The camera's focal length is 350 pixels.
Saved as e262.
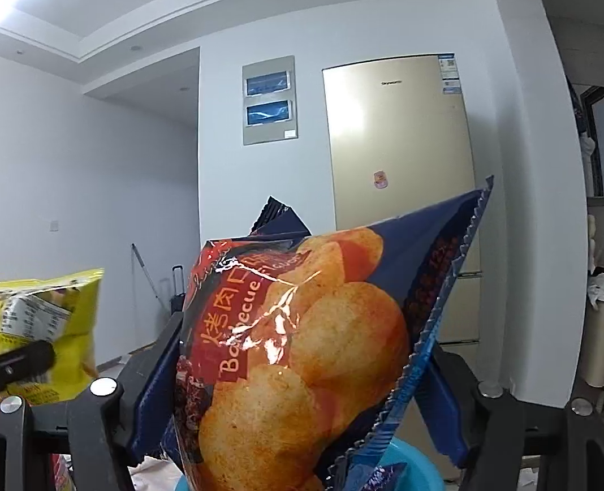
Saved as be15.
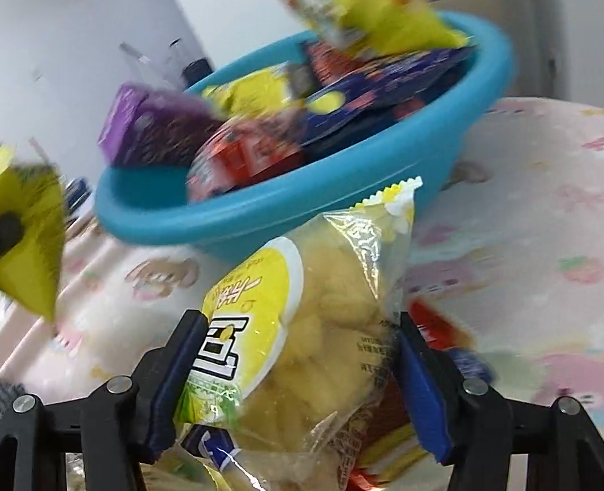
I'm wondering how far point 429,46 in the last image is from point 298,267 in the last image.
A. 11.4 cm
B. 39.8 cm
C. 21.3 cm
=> C
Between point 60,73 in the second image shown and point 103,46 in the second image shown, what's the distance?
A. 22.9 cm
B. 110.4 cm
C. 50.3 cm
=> C
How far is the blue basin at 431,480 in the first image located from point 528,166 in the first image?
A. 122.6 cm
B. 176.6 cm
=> A
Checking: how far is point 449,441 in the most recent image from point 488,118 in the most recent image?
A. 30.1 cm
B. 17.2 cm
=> A
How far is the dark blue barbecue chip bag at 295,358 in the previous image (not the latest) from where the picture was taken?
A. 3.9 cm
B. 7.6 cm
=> B
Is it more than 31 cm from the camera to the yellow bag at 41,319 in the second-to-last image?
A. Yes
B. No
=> B
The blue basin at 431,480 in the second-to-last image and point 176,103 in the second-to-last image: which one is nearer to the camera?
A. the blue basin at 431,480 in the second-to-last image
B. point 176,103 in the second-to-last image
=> A
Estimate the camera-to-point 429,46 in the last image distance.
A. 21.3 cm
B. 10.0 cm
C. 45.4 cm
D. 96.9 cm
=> A
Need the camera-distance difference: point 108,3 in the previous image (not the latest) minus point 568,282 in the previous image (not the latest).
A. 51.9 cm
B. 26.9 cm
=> A
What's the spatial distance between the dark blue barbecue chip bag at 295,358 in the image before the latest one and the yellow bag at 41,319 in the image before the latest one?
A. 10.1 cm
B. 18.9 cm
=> B
